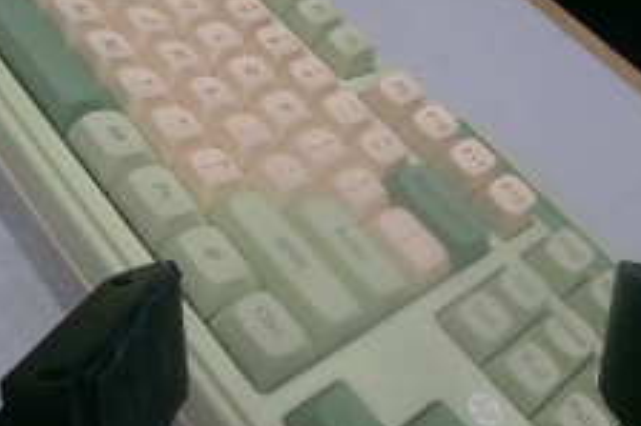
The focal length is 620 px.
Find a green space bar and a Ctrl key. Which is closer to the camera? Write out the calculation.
Green space bar: at (61, 87), depth ≈ 17.5 cm
Ctrl key: at (264, 338), depth ≈ 14.8 cm
Comparison: 14.8 < 17.5
Closer to the camera: Ctrl key
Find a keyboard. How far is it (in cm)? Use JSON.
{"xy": [204, 127], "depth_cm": 19.0}
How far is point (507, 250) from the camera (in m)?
0.205
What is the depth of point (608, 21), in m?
1.671
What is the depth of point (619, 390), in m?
0.097
